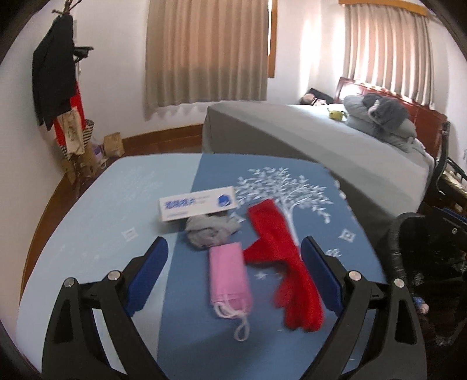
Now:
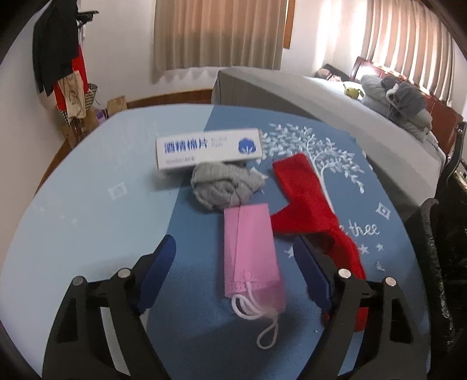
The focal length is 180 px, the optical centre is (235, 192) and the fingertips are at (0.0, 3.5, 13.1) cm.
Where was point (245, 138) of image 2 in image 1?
[223, 194]
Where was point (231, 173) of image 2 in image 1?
[213, 223]
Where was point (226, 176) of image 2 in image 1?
[209, 225]
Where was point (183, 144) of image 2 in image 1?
[178, 202]
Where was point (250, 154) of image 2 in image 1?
[227, 206]
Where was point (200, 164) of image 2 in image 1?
[191, 217]
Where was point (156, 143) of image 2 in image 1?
[159, 202]
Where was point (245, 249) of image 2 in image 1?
[223, 274]
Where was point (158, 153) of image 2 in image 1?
[161, 210]
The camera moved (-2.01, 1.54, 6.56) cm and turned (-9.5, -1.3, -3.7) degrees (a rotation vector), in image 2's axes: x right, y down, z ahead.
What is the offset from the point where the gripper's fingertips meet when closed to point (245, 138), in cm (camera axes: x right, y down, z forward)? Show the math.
Same point in image 1: (223, 194)
Lens distortion: too large to triangulate
Depth by eye ≈ 17.0 cm
Right of the camera ≈ 1.0 cm
Down from the camera ≈ -5.3 cm
From the fingertips = (right, down, depth) - fingertips = (1.0, -5.3, 17.0) - (0.0, 3.5, 13.1) = (1.0, -8.8, 3.9) cm
If I closed now, would that point be between the fingertips? no
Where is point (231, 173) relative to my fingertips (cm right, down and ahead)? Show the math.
Same point in image 1: (213, 223)
Lens distortion: small
Without the rotation = (213, 223) rotated by (9.5, 1.3, 3.7) degrees = (216, 192)
Parallax in y = 192 - 173 = 19 px
Pixels from centre = 192 - 192 = 0 px
Depth = (focal length * move down - pixels from centre * move ahead) / parallax = (180 * 1.54 - 0 * 6.56) / 19 = (277.2 - 0) / 19 = 277.2 / 19 = 14.6 cm
Right of the camera = (x - centre x) * depth / focal length = (231 - 235) * 14.6 / 180 = -0.3 cm
Down from the camera = (y - centre y) * depth / focal length = (173 - 192) * 14.6 / 180 = -1.5 cm
From the fingertips = (right, down, depth) - fingertips = (-0.3, -1.5, 14.6) - (0.0, 3.5, 13.1) = (-0.3, -5.0, 1.5) cm
If I closed now, would that point be between the fingertips? no
